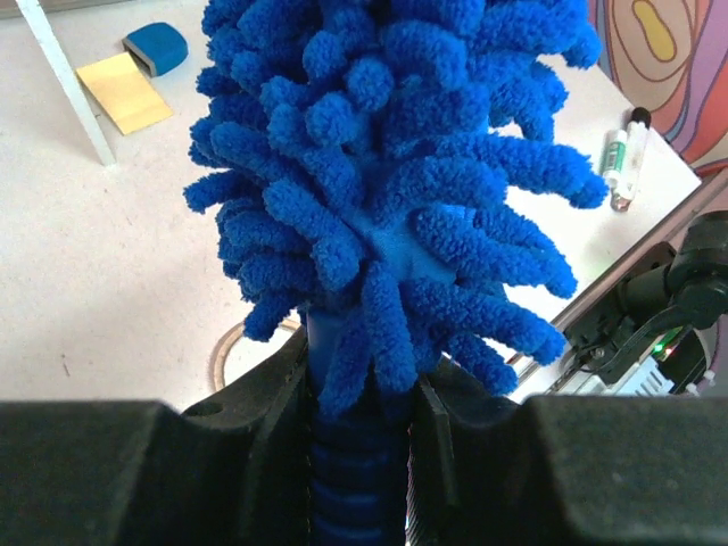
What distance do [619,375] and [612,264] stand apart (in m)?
0.13

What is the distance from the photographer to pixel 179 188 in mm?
410

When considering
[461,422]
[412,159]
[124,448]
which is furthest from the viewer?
[412,159]

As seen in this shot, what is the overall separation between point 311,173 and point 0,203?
0.41 m

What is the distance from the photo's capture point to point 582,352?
17.74 inches

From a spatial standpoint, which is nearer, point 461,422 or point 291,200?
point 461,422

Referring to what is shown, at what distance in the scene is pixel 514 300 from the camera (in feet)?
1.51

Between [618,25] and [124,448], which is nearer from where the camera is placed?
[124,448]

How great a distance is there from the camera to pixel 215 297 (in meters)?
0.39

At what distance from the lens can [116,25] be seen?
44.9cm

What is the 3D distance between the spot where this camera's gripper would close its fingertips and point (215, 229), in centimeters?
29.5

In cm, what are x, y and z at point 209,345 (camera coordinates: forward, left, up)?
(37.1, 12.8, -6.0)

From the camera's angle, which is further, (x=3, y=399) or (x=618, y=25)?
(x=618, y=25)

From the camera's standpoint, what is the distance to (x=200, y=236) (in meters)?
0.40

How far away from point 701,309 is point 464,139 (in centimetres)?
41.8

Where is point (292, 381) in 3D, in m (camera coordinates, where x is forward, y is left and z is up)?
(0.090, 0.014, -0.022)

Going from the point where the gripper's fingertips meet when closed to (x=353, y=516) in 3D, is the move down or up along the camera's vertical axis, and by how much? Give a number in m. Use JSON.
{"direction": "down", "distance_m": 0.035}

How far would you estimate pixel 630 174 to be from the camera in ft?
1.80

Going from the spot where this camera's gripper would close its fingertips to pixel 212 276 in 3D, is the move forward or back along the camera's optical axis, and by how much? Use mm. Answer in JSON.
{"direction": "forward", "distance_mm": 241}

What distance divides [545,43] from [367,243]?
47 mm

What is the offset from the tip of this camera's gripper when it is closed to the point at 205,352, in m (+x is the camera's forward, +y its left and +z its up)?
(0.219, 0.130, -0.048)

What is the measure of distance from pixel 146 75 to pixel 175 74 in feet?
0.09

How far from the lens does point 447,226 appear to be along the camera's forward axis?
0.281ft

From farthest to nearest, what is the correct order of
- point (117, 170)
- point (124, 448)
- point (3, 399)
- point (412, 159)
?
point (117, 170)
point (3, 399)
point (412, 159)
point (124, 448)

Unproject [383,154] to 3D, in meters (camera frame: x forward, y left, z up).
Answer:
(0.085, -0.004, 0.022)

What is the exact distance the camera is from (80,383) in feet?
1.11

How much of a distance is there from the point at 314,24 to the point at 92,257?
0.36 meters
